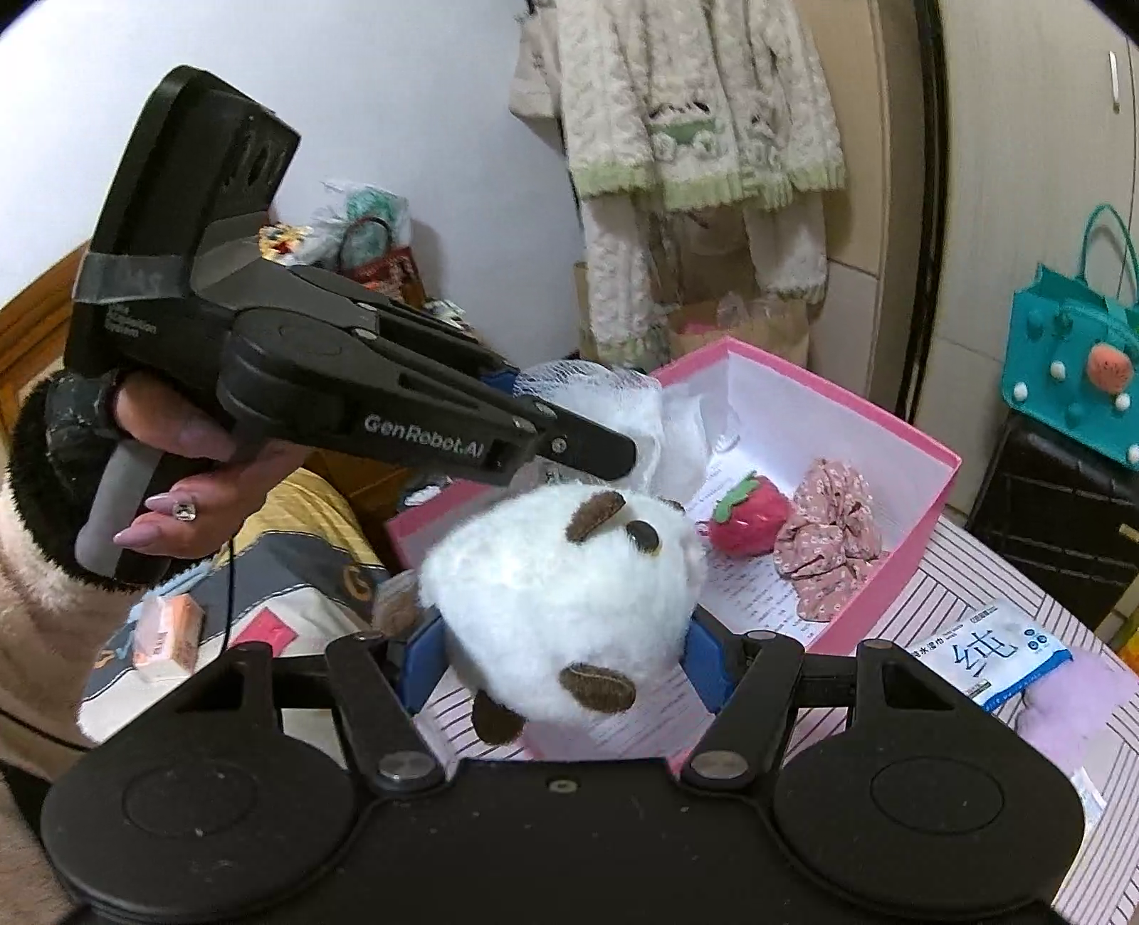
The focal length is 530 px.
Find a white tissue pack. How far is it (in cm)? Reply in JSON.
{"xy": [994, 653], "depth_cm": 22.4}
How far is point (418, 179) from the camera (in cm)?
108.6
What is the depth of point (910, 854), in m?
0.037
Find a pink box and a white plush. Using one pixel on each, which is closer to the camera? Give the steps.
Pink box: pixel (789, 419), depth ≈ 35.8 cm
White plush: pixel (527, 602), depth ≈ 12.2 cm
Compare the depths: 12.2 < 35.8
Answer: white plush
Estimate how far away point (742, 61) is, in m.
0.641
